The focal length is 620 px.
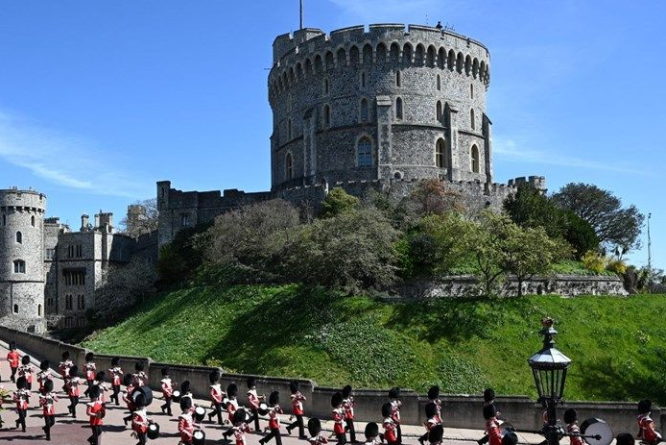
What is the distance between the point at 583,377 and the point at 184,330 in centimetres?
2235

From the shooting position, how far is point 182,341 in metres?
35.5

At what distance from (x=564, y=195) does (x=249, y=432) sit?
5825 centimetres

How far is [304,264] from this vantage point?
115 ft

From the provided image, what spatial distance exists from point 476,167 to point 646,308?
29.2 m

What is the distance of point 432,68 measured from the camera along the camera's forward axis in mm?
59049

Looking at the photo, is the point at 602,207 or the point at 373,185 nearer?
the point at 373,185

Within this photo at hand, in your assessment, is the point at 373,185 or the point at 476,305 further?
the point at 373,185

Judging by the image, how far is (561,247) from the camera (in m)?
37.0

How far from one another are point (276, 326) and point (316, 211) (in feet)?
59.2

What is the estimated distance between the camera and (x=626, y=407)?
17.7 m

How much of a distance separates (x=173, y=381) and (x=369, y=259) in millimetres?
14074

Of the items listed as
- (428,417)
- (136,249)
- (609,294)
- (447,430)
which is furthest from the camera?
(136,249)

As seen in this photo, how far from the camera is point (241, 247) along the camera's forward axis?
4563cm

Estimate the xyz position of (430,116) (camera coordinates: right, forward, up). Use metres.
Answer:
(8.97, 58.59, 9.76)

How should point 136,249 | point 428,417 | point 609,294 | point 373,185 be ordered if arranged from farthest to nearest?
point 136,249, point 373,185, point 609,294, point 428,417

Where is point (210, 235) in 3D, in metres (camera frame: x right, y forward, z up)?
(-10.25, 51.36, -1.13)

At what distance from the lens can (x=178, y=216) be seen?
63.2 metres

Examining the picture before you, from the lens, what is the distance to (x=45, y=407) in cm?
1547

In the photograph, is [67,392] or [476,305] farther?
[476,305]

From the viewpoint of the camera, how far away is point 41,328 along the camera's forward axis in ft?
208

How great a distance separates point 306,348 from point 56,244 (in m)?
51.9

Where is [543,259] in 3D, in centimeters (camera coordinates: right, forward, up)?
(1077, 3252, -189)
